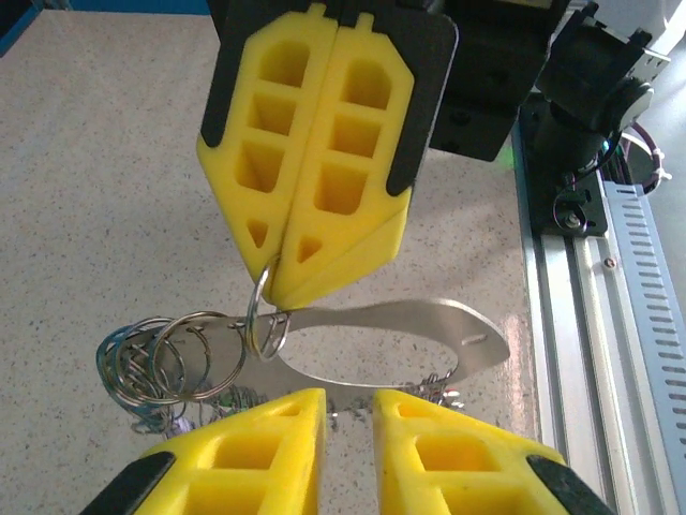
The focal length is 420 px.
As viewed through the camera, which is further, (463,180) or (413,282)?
(463,180)

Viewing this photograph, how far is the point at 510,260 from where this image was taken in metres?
0.394

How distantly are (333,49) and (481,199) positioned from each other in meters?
0.370

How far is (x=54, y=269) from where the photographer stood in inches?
16.15

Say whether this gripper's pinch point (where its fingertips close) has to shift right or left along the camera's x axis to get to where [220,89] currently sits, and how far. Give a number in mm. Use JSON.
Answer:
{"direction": "left", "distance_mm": 29}

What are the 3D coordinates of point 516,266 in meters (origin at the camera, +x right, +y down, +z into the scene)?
(0.162, 0.009, 0.390)

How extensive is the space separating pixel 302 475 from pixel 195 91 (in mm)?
568

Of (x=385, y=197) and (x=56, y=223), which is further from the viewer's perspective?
(x=56, y=223)

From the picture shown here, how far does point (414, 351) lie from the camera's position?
0.354 metres

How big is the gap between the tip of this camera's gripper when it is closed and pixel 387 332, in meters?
0.275

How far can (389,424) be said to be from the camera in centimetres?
7.3

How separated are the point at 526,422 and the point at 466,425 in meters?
0.295

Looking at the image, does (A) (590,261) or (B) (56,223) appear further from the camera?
(B) (56,223)

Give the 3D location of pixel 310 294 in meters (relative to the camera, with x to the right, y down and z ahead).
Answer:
(-0.008, 0.009, 0.099)

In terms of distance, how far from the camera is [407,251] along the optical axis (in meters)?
0.403

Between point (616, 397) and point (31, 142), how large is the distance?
0.671 metres

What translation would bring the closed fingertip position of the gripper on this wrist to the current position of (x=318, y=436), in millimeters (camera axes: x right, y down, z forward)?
(-6, 0, -14)

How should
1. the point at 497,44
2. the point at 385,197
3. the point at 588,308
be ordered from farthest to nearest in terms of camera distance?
the point at 588,308, the point at 497,44, the point at 385,197

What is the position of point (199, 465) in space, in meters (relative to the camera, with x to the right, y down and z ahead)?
(-0.021, 0.031, 0.061)

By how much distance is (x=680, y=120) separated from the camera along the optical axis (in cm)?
47.5

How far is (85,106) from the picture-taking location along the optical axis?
53.2 cm

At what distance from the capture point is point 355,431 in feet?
1.062

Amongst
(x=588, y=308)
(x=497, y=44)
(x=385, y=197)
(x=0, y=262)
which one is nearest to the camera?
(x=385, y=197)

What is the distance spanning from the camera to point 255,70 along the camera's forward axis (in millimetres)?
93

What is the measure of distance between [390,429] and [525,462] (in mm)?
21

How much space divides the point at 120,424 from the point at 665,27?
509 millimetres

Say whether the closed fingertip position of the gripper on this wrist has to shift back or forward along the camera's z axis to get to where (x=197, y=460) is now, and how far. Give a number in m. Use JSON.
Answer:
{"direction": "back", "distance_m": 0.031}
